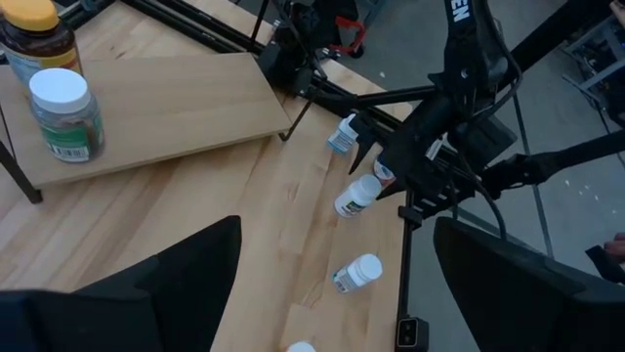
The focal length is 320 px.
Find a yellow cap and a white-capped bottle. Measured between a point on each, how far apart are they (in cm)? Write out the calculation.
Yellow cap: pixel (42, 20), depth: about 34.9 cm
White-capped bottle: pixel (361, 273), depth: about 48.1 cm
Difference across the image: about 49.2 cm
Depth difference = 48.1 - 34.9 = 13.2 cm
Straight-line distance = sqrt(difference across the image^2 + depth difference^2) = sqrt(49.2^2 + 13.2^2) = 50.9 cm
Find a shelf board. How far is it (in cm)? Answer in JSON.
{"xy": [187, 104], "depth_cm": 53.2}
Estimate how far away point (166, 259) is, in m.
0.07
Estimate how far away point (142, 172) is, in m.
0.49
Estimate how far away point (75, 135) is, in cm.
37.1
